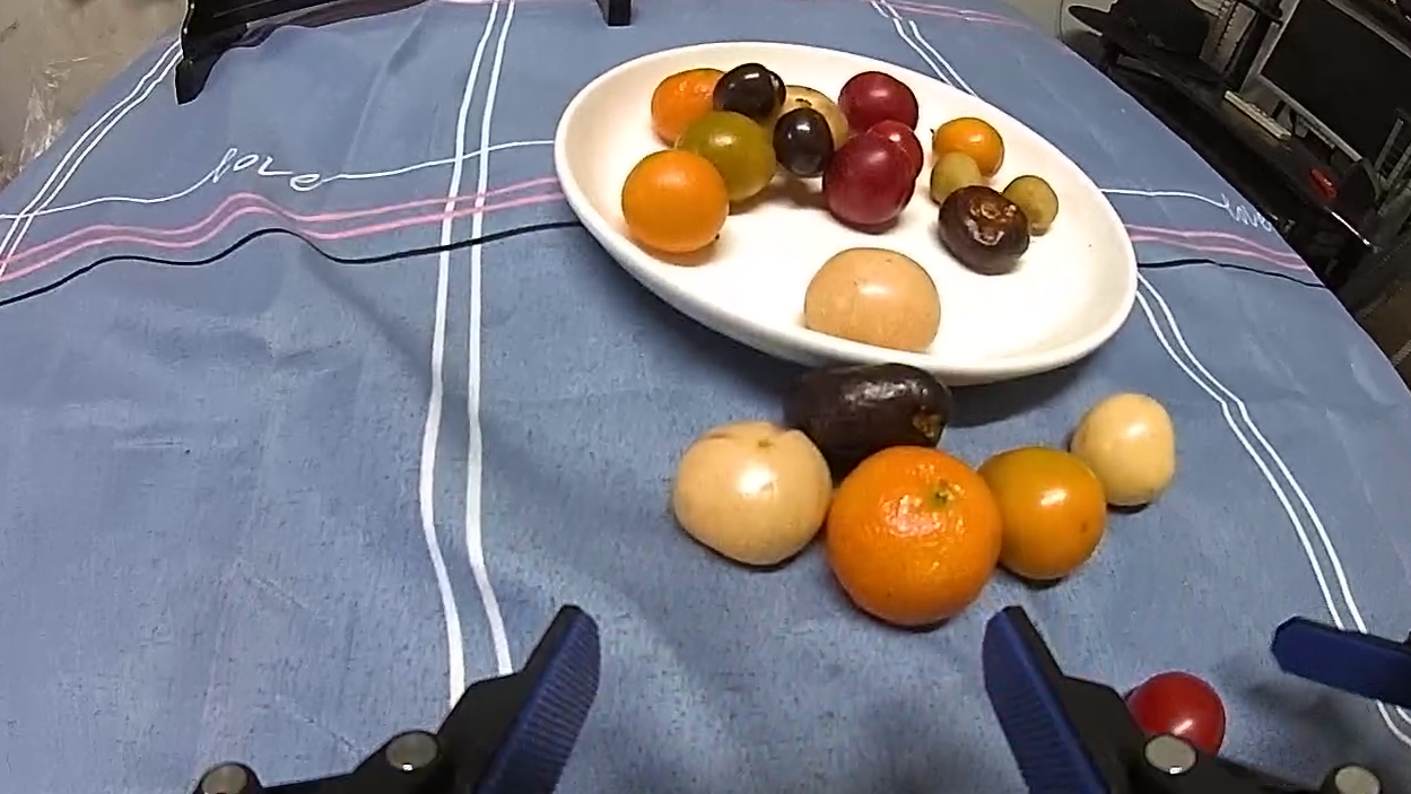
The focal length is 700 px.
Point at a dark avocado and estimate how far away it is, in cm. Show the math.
Position in the image: (868, 408)
Endpoints: (804, 433), (944, 385)
Size in the image = sqrt((944 - 804)**2 + (433 - 385)**2) = 148 px
True size ~ 4.1 cm
Distance from the camera = focal length * true size / size in the image = 700 * 4.1 / 148 = 19.4 cm
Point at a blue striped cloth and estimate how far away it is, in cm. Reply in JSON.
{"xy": [225, 454], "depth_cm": 16.5}
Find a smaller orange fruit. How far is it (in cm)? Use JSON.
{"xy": [1047, 511], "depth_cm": 18.1}
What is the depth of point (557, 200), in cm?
26.5
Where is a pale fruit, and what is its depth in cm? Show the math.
Position in the image: (750, 491)
Endpoints: (677, 466), (826, 515)
Size in the image = sqrt((826 - 677)**2 + (515 - 466)**2) = 157 px
True size ~ 4.0 cm
Distance from the camera = focal length * true size / size in the image = 700 * 4.0 / 157 = 17.8 cm
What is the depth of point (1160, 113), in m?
1.023
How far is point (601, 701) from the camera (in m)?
0.152
